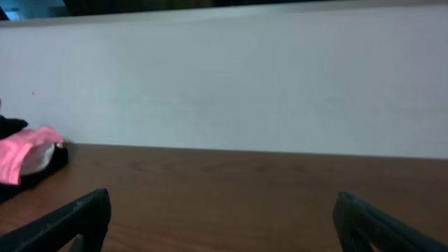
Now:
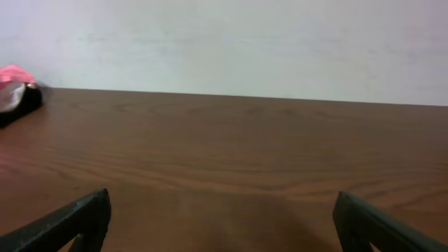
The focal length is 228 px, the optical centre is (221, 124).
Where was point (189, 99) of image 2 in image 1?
[202, 155]
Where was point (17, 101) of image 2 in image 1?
[47, 162]
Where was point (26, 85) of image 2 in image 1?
[56, 145]
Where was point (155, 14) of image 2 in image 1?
[171, 80]
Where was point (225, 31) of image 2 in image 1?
[234, 94]
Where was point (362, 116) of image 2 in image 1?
[372, 172]
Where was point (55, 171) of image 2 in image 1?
hidden
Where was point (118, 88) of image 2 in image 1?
[136, 144]
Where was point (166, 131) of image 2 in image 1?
[180, 191]
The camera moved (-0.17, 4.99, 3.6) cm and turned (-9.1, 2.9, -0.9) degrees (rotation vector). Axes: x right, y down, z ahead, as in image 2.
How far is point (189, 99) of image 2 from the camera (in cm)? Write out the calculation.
Same point in image 1: (202, 155)
Lens distortion: small
Corrected for the turn = (202, 155) rotated by (9.1, -2.9, 0.9) degrees = (190, 118)
Shift in y = 118 - 99 = 19 px
Pixels from centre = 118 - 124 = -6 px
Depth = (focal length * move down - pixels from centre * move ahead) / shift = (228 * 4.99 - (-6) * 3.6) / 19 = (1137.72 - (-21.6)) / 19 = 1159.32 / 19 = 61.0 cm
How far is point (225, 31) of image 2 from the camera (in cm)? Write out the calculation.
Same point in image 1: (234, 94)
Lens distortion: small
Corrected for the turn = (234, 94) rotated by (9.1, -2.9, 0.9) degrees = (223, 56)
Shift in y = 56 - 31 = 25 px
Pixels from centre = 56 - 124 = -68 px
Depth = (focal length * move down - pixels from centre * move ahead) / shift = (228 * 4.99 - (-68) * 3.6) / 25 = (1137.72 - (-244.8)) / 25 = 1382.52 / 25 = 55.3 cm
